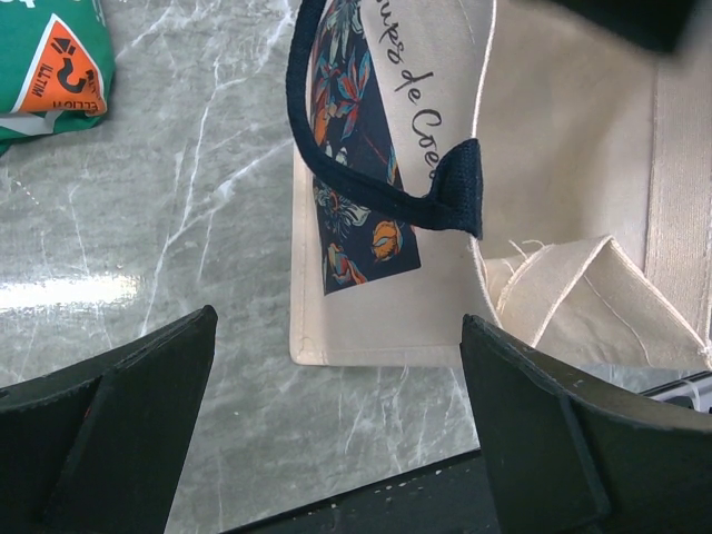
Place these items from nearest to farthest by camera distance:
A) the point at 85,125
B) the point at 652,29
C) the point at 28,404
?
1. the point at 28,404
2. the point at 652,29
3. the point at 85,125

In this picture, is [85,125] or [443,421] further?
[443,421]

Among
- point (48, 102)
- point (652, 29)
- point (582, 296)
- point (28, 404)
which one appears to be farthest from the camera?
point (48, 102)

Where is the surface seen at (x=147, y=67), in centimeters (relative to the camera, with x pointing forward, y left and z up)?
(35.7, 17.2, 16.8)

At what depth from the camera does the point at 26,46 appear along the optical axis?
272mm

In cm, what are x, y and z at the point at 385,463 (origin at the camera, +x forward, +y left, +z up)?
(38.0, -2.7, -17.0)

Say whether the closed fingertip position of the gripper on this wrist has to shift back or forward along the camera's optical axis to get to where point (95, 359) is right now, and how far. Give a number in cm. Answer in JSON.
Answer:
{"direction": "back", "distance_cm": 5.0}

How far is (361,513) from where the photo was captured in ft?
1.184

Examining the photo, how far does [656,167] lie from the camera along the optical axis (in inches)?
9.04

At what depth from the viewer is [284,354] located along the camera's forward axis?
0.360 m

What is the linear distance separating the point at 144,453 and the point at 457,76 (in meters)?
0.167

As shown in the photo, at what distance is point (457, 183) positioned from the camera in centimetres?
16.1

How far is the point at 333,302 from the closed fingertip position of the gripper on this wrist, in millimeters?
173

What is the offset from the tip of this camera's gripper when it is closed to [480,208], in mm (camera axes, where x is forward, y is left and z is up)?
(13, -53, 40)

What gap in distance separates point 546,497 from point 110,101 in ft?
1.272

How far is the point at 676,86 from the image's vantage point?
0.764 ft

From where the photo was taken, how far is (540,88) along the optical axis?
30.8cm

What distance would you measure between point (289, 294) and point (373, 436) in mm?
144

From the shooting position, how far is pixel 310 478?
0.351 metres

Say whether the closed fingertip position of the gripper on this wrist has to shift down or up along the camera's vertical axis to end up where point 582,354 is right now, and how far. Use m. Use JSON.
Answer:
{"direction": "down", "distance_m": 0.027}

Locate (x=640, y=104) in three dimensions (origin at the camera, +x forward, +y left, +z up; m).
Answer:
(0.245, -0.163, 0.095)

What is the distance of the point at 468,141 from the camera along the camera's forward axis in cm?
16.0

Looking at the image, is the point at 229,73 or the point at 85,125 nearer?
the point at 85,125

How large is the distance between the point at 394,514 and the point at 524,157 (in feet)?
1.018

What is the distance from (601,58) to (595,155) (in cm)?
6.7

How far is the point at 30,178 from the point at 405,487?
385mm

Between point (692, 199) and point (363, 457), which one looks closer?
point (692, 199)
